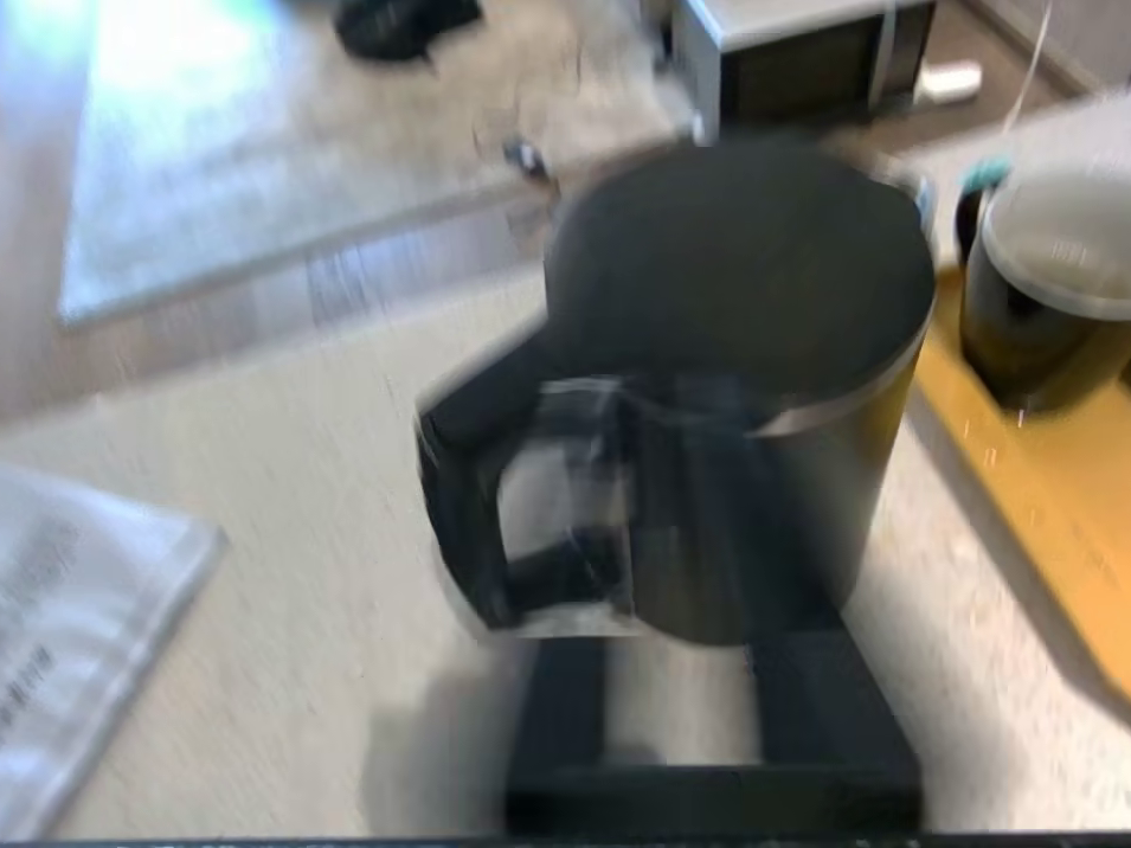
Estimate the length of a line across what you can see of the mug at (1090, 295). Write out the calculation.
Actual span ≈ 10.4 cm
Edges: (1087, 173), (1094, 389)
Apparent span = sqrt((1094 - 1087)^2 + (389 - 173)^2) = 216 px
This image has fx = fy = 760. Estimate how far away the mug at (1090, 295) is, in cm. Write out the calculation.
Distance from the camera = focal length * actual span / apparent span = 760 * 10.4 / 216 = 36.6 cm
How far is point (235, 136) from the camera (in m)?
2.14
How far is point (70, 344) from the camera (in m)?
1.77
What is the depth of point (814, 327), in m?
0.21
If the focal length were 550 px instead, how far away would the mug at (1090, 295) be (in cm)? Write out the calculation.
Distance from the camera = focal length * actual span / apparent span = 550 * 10.4 / 216 = 26.5 cm
